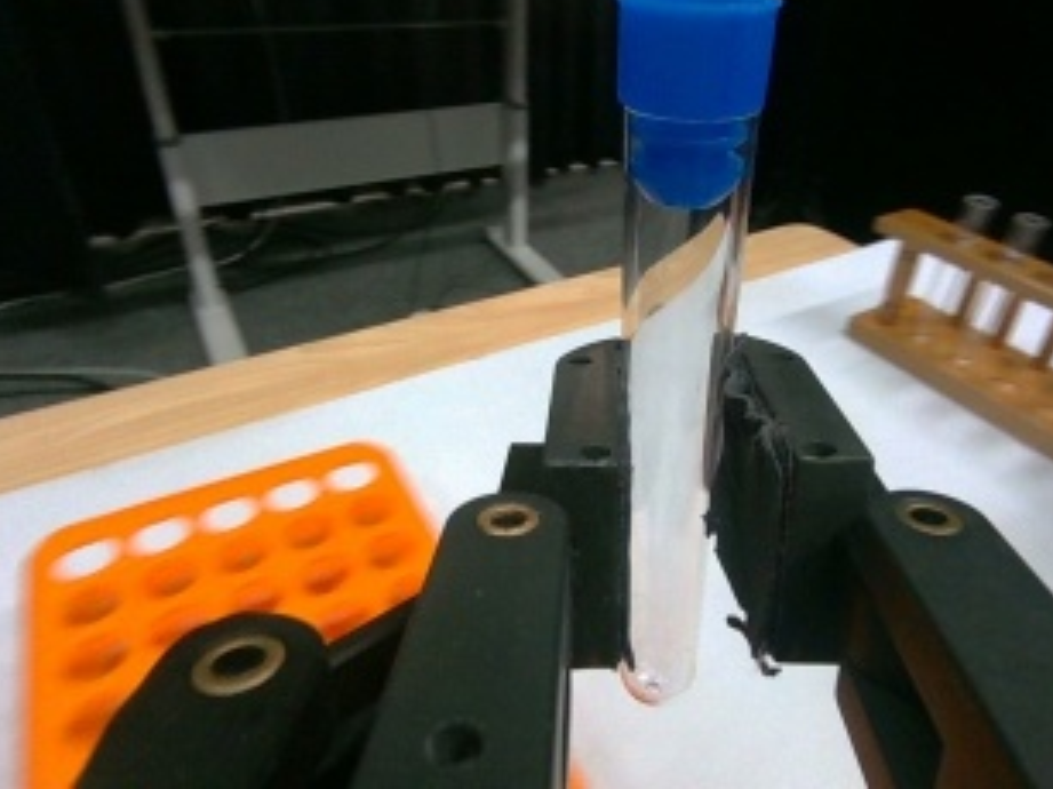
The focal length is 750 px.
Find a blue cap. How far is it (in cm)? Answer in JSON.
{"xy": [697, 29], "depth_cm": 5.9}
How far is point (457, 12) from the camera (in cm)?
187.7
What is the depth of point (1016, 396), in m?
0.426
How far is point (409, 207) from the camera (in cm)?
220.6
